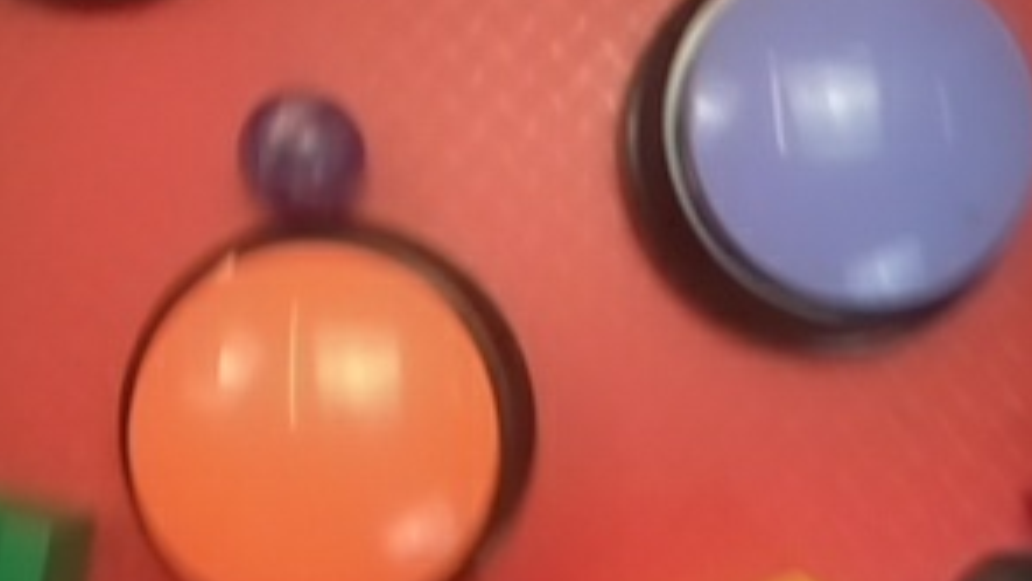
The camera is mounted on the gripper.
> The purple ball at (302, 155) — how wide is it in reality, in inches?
1.0
